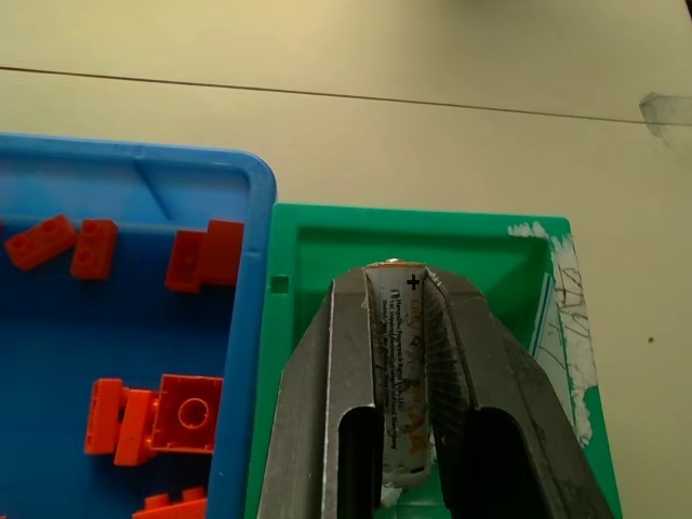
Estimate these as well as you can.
In camera coordinates, point (285, 97) has a depth of 0.283 metres.
The depth at point (313, 95) is 0.286 metres.
The range offset of the open green bin located at (476, 248) beyond the silver-grey battery located at (401, 374) is 0.081 metres.
Between point (249, 300) and point (322, 108), the one more in the foreground is point (249, 300).
As the crow flies, point (313, 95) to the silver-grey battery located at (401, 374) is 0.239 metres.
The camera is separated from point (553, 44) by 0.331 metres.
The estimated depth of point (56, 442) from the camera is 0.184 metres.
From where the picture was taken, point (340, 237) is about 0.165 metres away.
